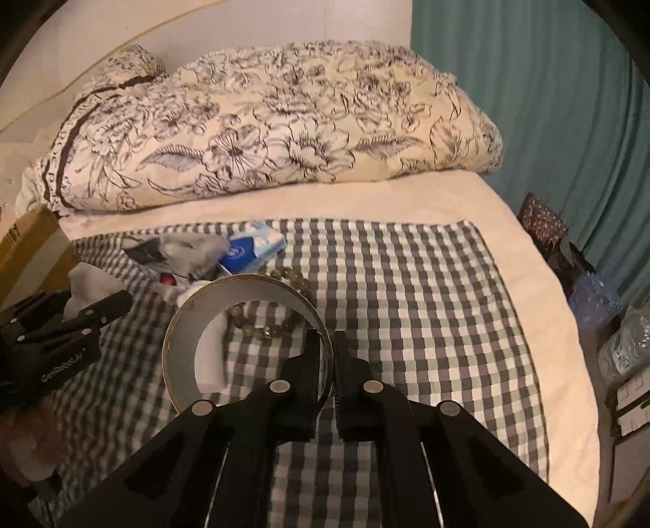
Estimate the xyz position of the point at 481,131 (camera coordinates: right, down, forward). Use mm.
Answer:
(314, -283, 372)

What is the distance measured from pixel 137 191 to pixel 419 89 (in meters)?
0.556

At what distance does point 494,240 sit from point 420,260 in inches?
5.11

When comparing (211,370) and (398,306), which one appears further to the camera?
(398,306)

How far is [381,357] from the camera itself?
193 mm

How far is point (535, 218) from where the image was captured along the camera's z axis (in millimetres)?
1132

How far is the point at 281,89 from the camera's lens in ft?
1.217

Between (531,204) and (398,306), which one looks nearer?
(398,306)

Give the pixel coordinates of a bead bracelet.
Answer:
(260,325)

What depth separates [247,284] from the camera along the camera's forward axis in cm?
12.5

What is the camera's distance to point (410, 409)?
62mm

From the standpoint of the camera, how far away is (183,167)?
1.073 ft

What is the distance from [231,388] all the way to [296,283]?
0.118m

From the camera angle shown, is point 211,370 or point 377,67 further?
point 377,67

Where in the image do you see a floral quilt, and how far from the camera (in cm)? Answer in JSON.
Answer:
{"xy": [284, 134], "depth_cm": 33.0}

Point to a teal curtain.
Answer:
[569, 102]

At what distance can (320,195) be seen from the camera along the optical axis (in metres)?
0.365

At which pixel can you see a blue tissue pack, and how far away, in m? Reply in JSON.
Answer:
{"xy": [252, 250], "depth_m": 0.254}

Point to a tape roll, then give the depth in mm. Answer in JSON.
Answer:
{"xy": [185, 337], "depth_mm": 122}

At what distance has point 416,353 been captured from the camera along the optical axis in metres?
0.191

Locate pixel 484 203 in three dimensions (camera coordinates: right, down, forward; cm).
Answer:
(26.7, -11.6, 34.7)

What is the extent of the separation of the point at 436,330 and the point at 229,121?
405 millimetres
